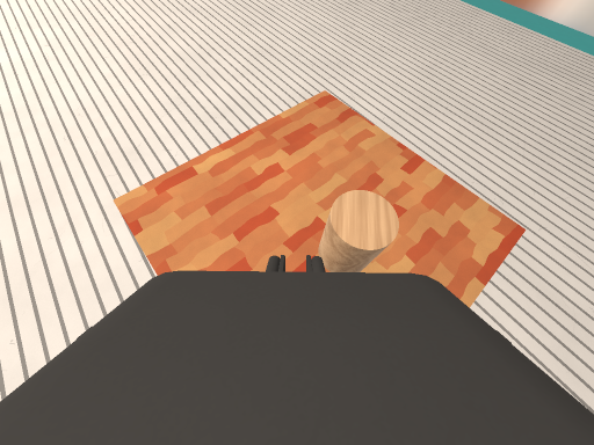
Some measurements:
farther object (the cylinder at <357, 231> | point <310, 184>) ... point <310, 184>
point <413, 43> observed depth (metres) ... 0.41
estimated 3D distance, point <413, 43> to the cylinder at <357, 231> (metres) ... 0.46
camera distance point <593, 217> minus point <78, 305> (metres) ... 0.06
